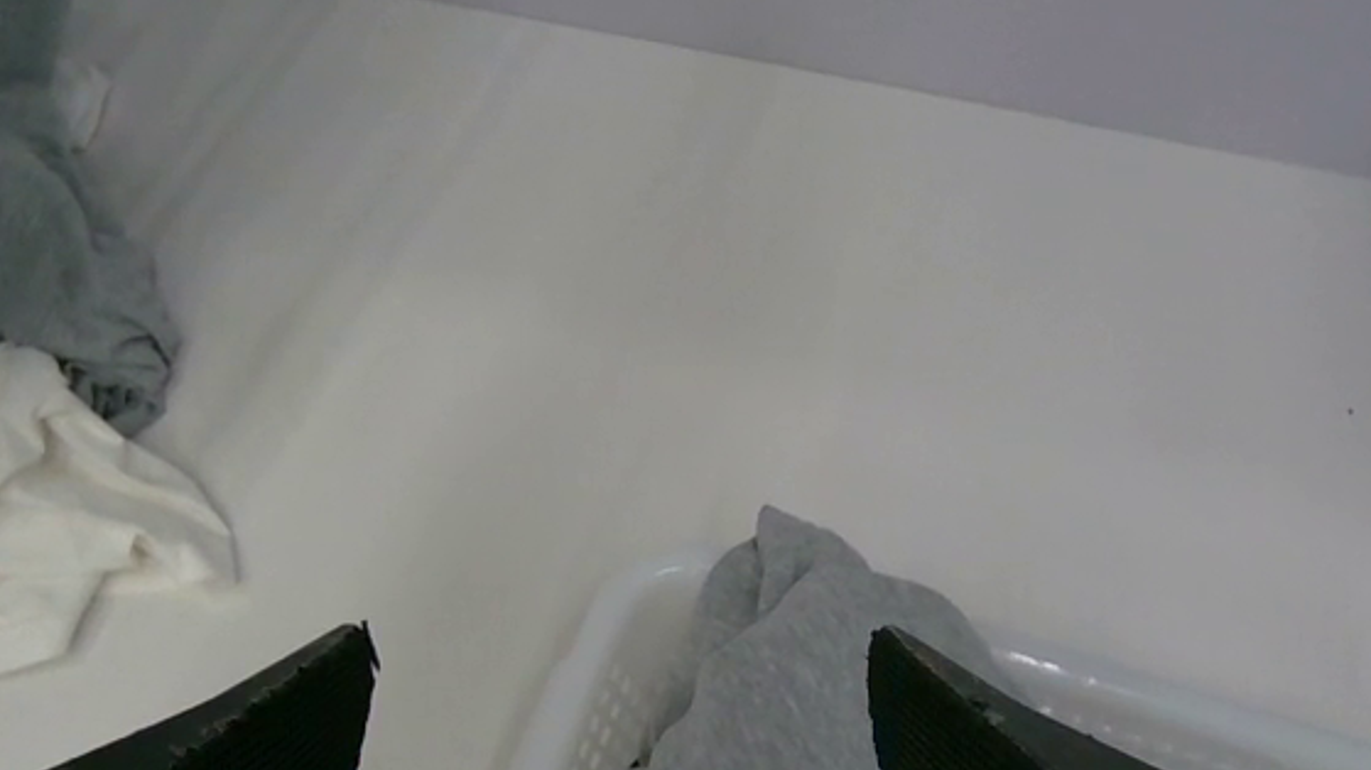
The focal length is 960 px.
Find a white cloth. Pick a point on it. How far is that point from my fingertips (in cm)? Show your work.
Where the fingertips would meet: at (613, 641), depth: about 14.9 cm
White cloth: at (3, 501), depth: about 47.5 cm
Ahead = object depth - fingertip depth = 47.5 - 14.9 = 32.6 cm
Right of the fingertips: about -31.3 cm
Down from the fingertips: about -2.5 cm
Distance = sqrt(ahead^2 + right^2 + down^2) = sqrt(32.6^2 + (-31.3)^2 + (-2.5)^2) = 45.3 cm
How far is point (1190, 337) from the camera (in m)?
0.533
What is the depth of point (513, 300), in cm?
56.5
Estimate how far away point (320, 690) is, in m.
0.123
